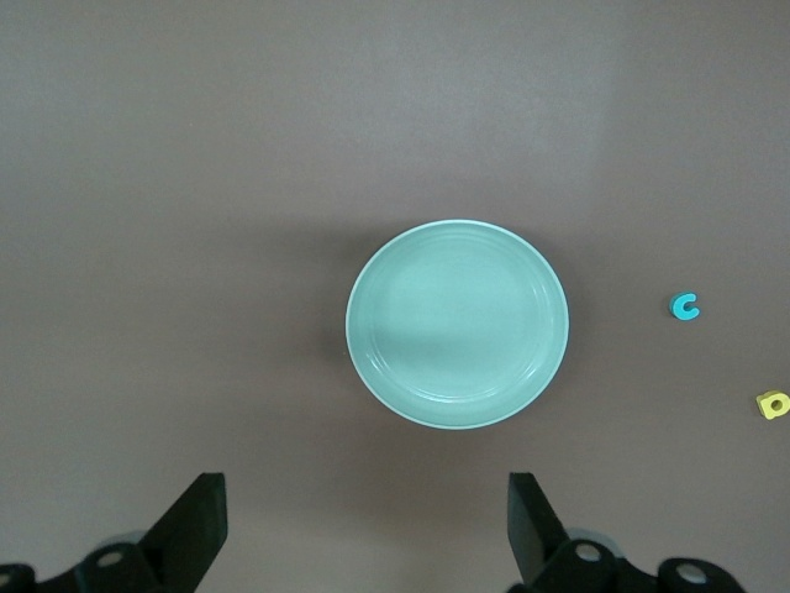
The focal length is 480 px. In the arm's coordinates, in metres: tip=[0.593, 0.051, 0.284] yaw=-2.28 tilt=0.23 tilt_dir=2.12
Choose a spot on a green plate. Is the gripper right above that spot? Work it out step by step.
Green plate: at (457, 315)
Where the gripper would land: (409, 275)
Error right in the picture ≈ 0.044 m
Error up in the picture ≈ -0.039 m
Picture right, in the arm's axes = (cos(yaw), sin(yaw)) = (cos(-2.28), sin(-2.28)) = (-0.651, -0.759)
Picture up, in the arm's axes = (-sin(yaw), cos(yaw)) = (0.759, -0.651)
Move = error right · picture right + error up · picture up = 0.044 · (-0.651, -0.759) + (-0.039) · (0.759, -0.651) = (-0.058, -0.008) m
Target = tip + move = (0.593, 0.051) + (-0.058, -0.008) = (0.535, 0.043) m
Distance to move = √((-0.058)² + (-0.008)²) = 0.059 m
Lined up (within 0.02 m)? 0.059 ≥ 0.02, so no
